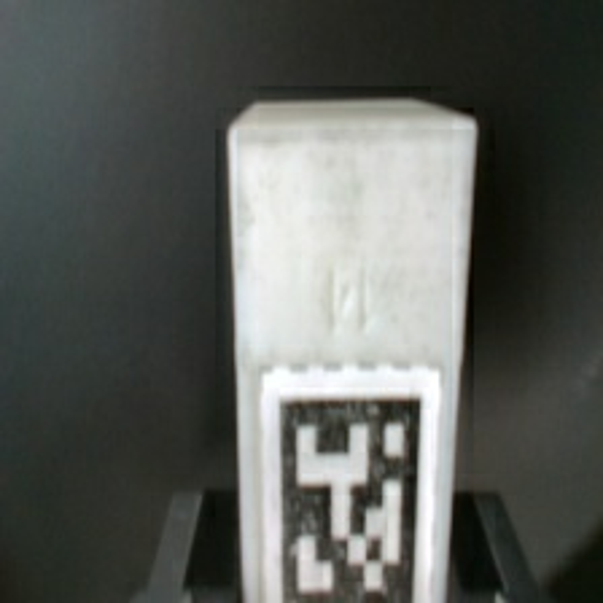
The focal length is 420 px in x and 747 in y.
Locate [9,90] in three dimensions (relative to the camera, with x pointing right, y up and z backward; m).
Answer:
(-0.057, 0.022, -0.081)

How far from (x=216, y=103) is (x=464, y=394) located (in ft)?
0.21

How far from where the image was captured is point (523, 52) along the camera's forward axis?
8.5 centimetres

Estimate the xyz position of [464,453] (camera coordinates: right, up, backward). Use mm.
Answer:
(37, -20, -98)

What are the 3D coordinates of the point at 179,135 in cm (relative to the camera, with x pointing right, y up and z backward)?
(-2.5, 1.8, -8.4)

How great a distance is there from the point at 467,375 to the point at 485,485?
1.7cm

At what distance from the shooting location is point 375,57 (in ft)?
0.28

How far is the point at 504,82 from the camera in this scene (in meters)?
0.09

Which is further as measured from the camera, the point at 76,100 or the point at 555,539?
the point at 555,539

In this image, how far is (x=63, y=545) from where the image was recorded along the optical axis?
97 millimetres

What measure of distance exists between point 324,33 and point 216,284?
0.118ft

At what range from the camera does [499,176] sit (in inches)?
3.50

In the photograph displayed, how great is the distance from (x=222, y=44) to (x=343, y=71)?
2.4 cm

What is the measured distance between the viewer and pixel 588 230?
0.301ft

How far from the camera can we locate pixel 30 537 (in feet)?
0.32

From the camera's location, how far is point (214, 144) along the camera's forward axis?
8.5cm

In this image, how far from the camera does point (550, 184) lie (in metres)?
0.09

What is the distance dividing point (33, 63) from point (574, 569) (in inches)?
5.35
